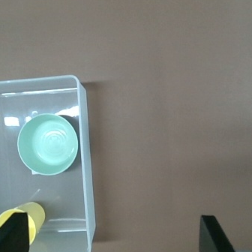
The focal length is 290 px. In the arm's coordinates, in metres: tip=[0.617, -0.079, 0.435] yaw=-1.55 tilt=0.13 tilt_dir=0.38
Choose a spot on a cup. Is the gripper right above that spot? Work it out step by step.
Cup: at (37, 213)
Where the gripper would land: (139, 157)
Error right in the image ≈ -0.198 m
Error up in the image ≈ -0.101 m
Image right, in the arm's axes = (cos(yaw), sin(yaw)) = (cos(-1.55), sin(-1.55)) = (0.021, -1.000)
Image up, in the arm's axes = (-sin(yaw), cos(yaw)) = (1.000, 0.021)
Move = error right × image right + error up × image up = -0.198 × (0.021, -1.000) + (-0.101) × (1.000, 0.021) = (-0.105, 0.196) m
New position = tip + move = (0.617, -0.079) + (-0.105, 0.196) = (0.512, 0.117) m
Distance to move = √((-0.105)² + 0.196²) = 0.222 m
Lined up (within 0.02 m)? 0.222 ≥ 0.02, so no
